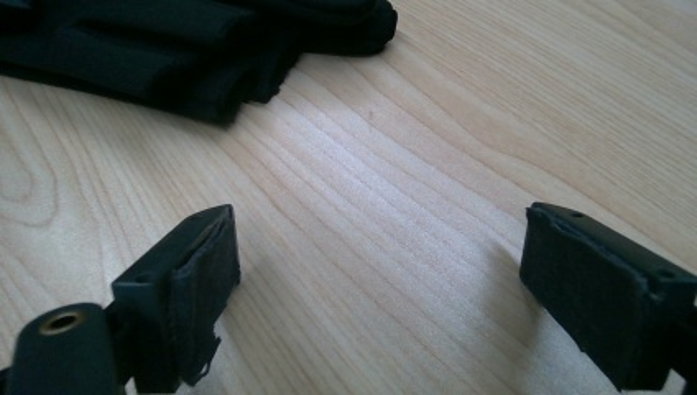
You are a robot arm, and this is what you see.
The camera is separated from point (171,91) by 0.124 metres.
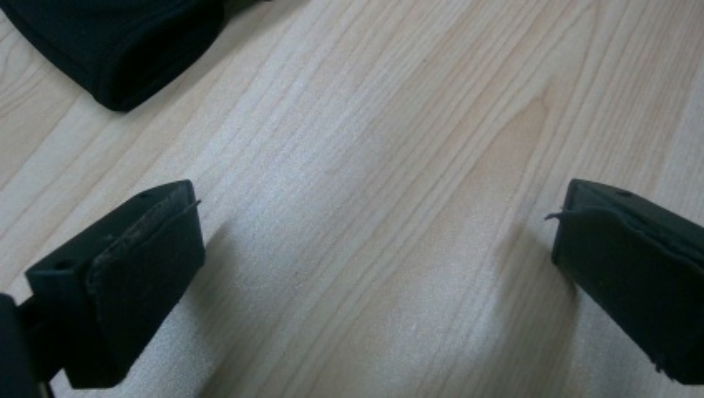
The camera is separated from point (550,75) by 0.121 metres.
